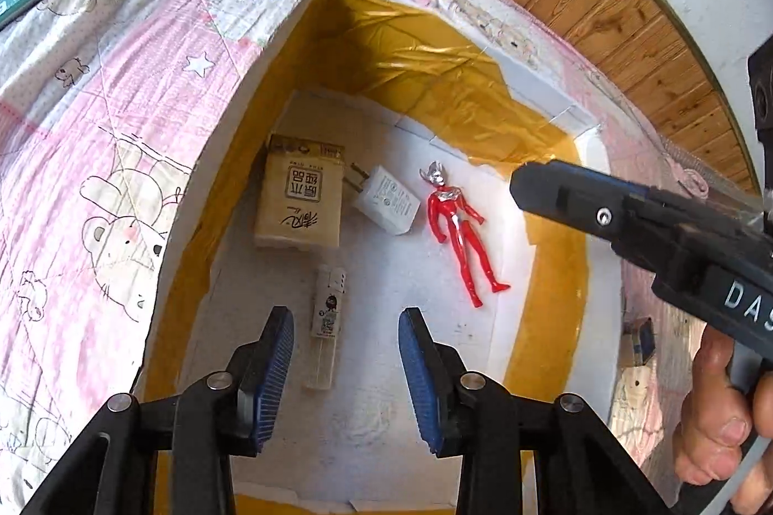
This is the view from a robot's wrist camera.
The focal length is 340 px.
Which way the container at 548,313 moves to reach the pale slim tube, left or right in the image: left.
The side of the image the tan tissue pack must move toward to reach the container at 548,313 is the right.
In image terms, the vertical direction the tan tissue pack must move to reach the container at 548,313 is down.
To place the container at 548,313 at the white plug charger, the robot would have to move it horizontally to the left in the image.
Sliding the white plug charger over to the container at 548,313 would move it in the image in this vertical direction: down.
